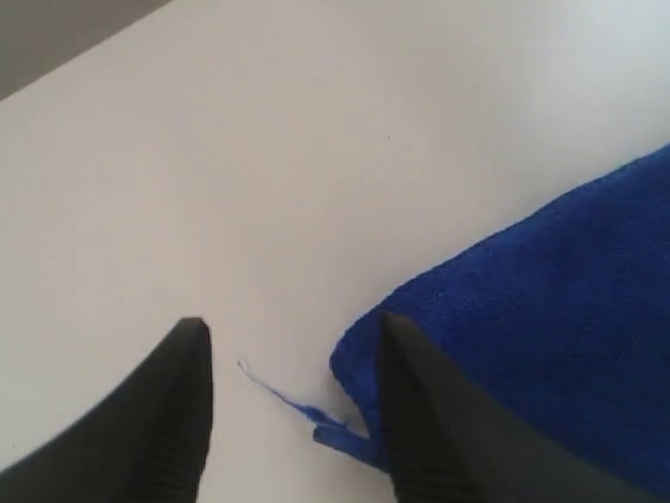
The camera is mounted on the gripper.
Question: Lateral offset, tool tip to the blue towel seen at (552, 311)? (Unit: m) Answer in JSON. Use signs: + is right.
Answer: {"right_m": 0.086}

Question: How far in the gripper's pointing direction does the blue towel seen at (552, 311) lie beyond the fingertips? (Unit: m) Answer in JSON.
Answer: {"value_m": 0.070}

